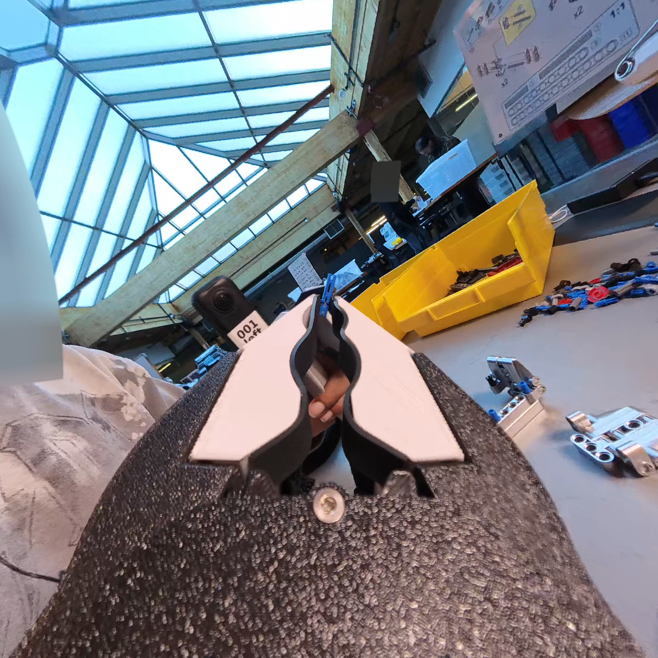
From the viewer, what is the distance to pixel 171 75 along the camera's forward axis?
13.590ft

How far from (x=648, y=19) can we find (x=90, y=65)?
5819 mm

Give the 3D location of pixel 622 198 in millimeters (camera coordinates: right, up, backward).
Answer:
(466, 207, -439)

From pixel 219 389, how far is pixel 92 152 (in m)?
6.383

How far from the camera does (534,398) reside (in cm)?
20.0

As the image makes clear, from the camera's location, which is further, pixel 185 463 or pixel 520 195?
pixel 520 195

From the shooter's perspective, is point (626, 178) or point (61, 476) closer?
point (61, 476)

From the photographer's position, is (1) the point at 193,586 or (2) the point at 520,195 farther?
(2) the point at 520,195

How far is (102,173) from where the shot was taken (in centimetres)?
478.4

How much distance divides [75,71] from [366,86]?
13.033ft

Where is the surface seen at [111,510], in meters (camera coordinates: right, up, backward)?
(-0.043, -0.036, -0.054)

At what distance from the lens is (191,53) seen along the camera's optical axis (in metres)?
3.911

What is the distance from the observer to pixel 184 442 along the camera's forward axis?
6.7 centimetres

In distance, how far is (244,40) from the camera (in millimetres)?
3970

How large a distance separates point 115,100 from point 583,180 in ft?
22.561

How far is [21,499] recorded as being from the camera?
19.6 centimetres

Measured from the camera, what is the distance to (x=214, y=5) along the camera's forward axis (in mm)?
3440
